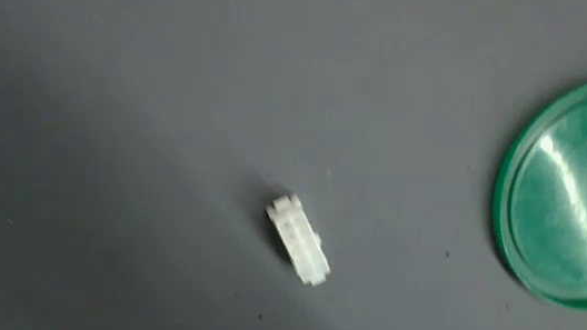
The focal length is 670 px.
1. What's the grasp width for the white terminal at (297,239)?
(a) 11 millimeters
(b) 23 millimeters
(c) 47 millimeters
(a)
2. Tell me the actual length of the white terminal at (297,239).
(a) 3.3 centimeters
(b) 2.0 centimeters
(a)
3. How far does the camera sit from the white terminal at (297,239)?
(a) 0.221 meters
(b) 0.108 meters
(a)
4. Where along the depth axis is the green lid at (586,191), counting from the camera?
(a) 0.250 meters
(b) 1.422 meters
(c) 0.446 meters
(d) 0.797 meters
(a)
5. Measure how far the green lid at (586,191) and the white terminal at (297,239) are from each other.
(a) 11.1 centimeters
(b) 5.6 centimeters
(a)
